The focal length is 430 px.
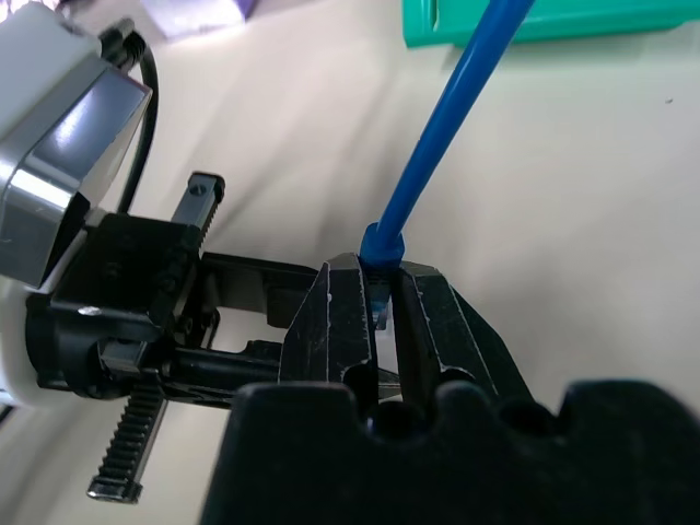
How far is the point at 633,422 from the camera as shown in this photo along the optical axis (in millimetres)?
48

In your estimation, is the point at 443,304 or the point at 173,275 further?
the point at 173,275

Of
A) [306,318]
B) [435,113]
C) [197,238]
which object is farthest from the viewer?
[197,238]

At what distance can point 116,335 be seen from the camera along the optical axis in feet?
0.34

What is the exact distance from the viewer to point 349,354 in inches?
2.65

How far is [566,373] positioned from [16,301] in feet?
0.47

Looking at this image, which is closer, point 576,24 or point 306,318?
point 306,318

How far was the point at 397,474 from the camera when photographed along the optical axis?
0.150 ft

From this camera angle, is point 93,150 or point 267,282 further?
point 267,282

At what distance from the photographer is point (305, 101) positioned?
0.22 m

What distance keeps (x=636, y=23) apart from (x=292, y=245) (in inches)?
6.08

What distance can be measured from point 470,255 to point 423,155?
7.7 cm

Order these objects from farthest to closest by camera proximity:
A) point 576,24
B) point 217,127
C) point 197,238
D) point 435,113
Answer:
point 217,127 → point 576,24 → point 197,238 → point 435,113

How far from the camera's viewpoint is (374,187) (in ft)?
0.60

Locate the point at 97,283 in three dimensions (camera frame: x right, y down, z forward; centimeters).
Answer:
(-5.9, 0.5, 10.3)

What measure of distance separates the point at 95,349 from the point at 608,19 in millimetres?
200

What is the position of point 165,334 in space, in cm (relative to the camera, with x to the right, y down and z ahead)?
(-4.4, 1.8, 10.7)

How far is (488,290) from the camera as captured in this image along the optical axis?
0.14 m

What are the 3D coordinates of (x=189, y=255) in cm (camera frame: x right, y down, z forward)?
(-4.2, -0.2, 11.9)

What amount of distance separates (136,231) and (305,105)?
0.434ft

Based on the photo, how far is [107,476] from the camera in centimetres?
10.1

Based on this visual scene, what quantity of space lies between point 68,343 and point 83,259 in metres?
0.02

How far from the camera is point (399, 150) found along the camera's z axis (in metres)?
0.18
